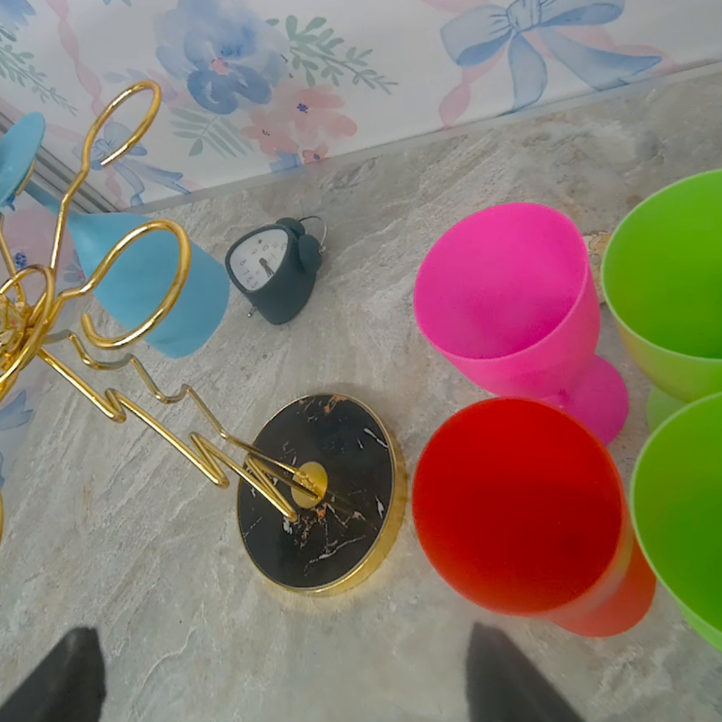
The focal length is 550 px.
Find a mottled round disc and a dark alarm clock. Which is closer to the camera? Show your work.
Mottled round disc: pixel (316, 553), depth ≈ 42.9 cm
Dark alarm clock: pixel (272, 262), depth ≈ 55.1 cm
Depths: 42.9 < 55.1
Closer to the camera: mottled round disc
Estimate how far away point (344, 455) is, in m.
0.449
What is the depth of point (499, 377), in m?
0.272
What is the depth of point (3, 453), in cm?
82.0
